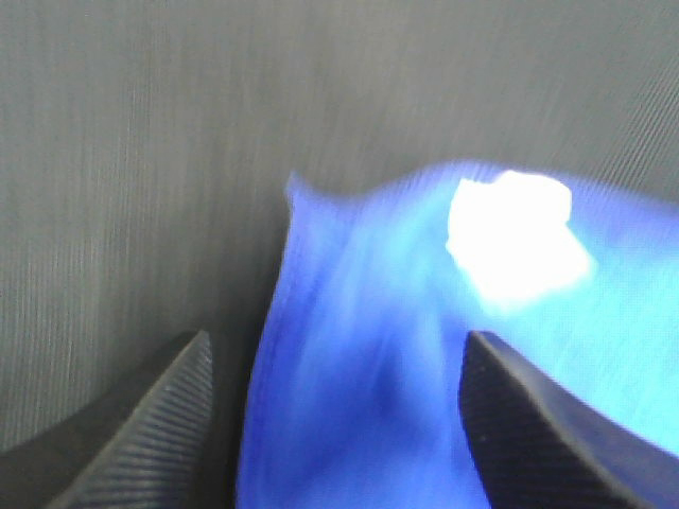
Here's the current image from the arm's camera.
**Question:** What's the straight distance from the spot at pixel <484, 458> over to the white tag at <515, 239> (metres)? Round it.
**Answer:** 0.07 m

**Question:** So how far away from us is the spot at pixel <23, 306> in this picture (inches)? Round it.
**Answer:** 5 in

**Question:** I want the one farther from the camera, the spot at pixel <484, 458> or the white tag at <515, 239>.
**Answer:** the white tag at <515, 239>

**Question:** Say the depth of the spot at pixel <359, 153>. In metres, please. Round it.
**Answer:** 0.16 m

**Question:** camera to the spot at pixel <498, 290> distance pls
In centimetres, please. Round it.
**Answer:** 15 cm

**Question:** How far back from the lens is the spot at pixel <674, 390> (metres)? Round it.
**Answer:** 0.15 m

